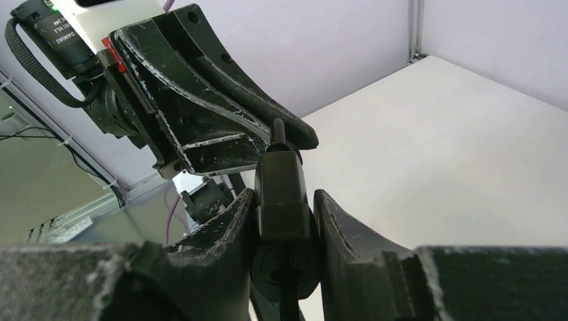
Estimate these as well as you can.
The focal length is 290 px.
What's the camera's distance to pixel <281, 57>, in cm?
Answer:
approx. 79.7 cm
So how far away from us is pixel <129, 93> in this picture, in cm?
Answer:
approx. 17.2 cm
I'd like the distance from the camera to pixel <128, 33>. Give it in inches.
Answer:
approx. 5.9 in
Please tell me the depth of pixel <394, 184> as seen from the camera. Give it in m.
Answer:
approx. 0.606 m
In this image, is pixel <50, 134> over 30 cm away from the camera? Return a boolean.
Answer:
true
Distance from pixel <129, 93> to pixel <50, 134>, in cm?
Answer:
approx. 64.8 cm
